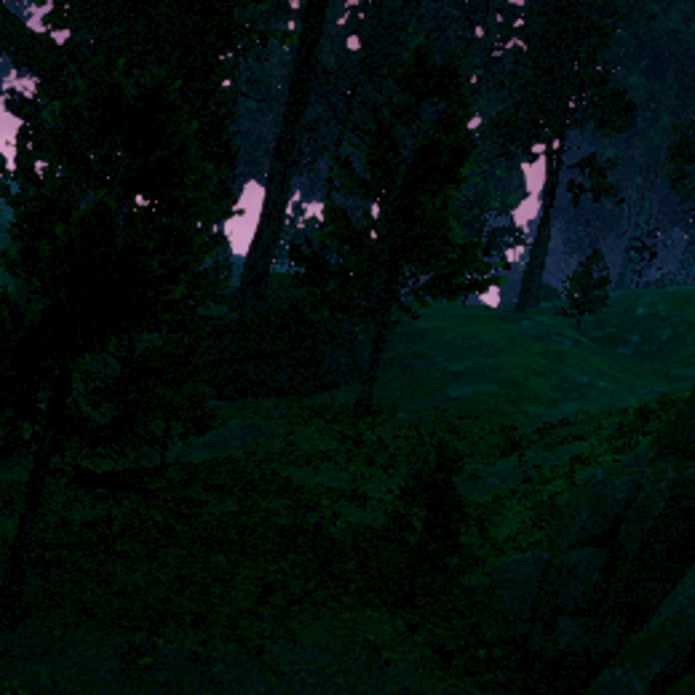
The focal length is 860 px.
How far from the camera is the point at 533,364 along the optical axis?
47.5 metres

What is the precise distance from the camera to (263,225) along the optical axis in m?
47.2

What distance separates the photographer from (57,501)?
27.1 meters

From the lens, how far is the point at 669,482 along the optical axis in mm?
18205

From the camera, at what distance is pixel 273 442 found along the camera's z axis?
3417 cm

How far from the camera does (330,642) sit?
56.3ft

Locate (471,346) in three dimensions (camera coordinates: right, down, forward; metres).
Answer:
(6.59, 0.02, 49.87)

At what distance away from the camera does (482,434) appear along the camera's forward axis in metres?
38.1

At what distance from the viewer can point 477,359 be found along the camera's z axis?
4791 centimetres

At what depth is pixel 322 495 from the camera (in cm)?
2683

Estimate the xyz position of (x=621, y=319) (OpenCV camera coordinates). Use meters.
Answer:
(19.52, -1.91, 67.92)

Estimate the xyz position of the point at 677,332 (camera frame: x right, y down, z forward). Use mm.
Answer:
(22662, -877, 65964)
